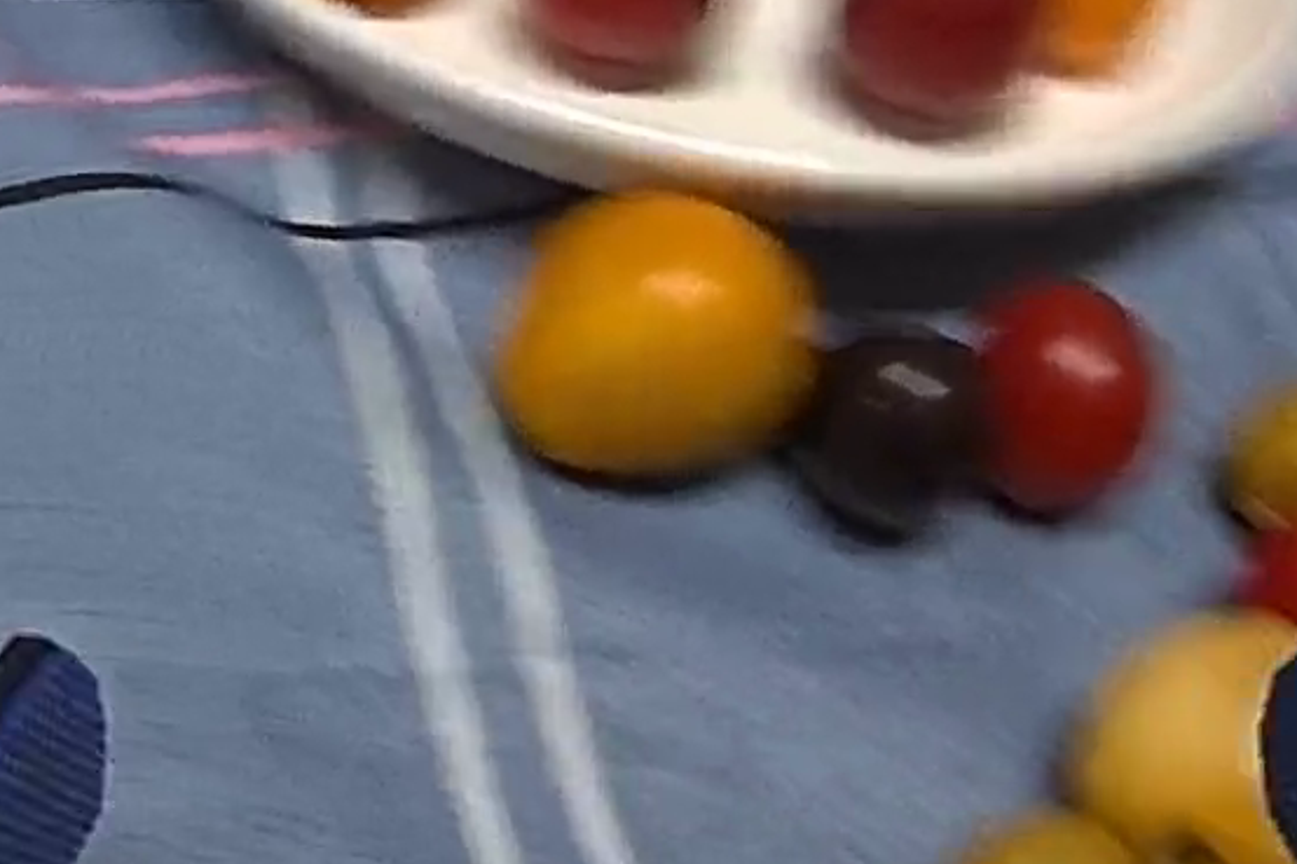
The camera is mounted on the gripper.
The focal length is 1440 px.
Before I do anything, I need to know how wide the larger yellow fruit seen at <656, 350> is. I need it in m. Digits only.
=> 0.041
